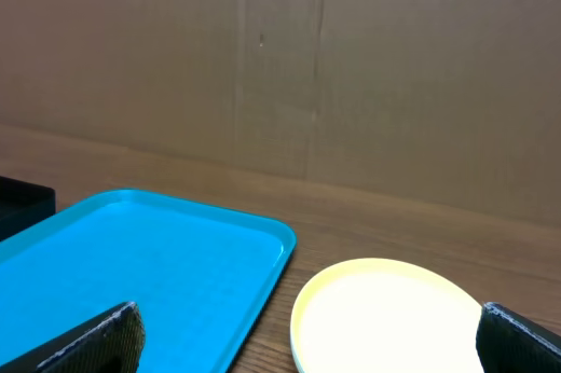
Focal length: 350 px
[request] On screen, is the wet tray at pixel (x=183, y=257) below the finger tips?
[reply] No.
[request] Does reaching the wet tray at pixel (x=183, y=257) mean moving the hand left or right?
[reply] Left, that's it.
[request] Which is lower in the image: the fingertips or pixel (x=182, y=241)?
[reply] In the image, the fingertips appear lower than pixel (x=182, y=241).
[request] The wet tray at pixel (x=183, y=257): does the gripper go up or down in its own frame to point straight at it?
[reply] Move down.
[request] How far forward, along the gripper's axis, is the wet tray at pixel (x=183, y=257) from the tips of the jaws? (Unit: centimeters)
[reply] 27.0 cm more.
